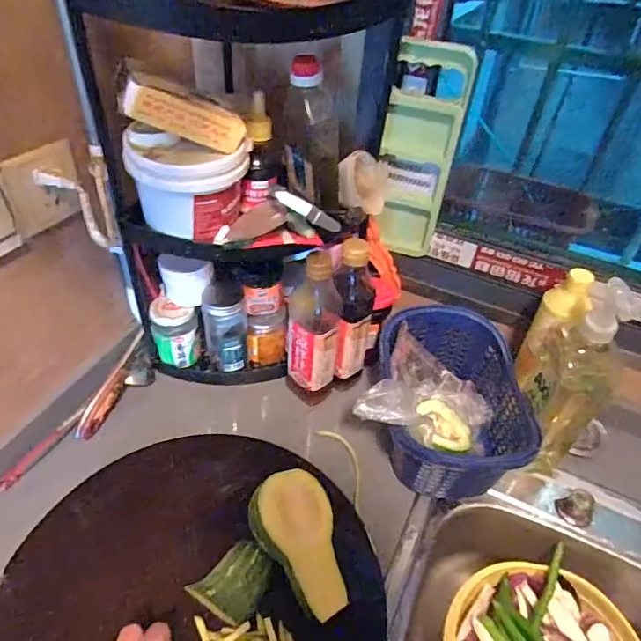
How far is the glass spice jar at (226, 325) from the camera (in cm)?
71.0
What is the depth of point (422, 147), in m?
0.63
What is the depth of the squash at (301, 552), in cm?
51.8
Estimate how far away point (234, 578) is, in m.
0.48
